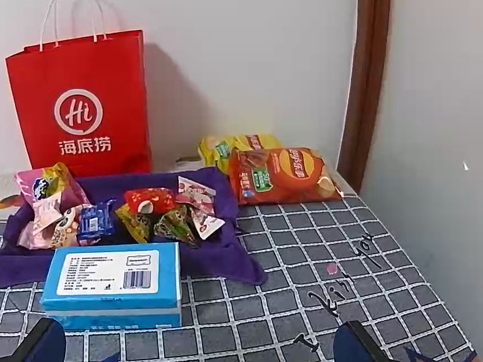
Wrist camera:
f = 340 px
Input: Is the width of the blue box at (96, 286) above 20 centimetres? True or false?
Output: false
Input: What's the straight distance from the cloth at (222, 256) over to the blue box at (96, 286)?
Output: 16.4 centimetres
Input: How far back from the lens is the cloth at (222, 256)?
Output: 43.7 centimetres
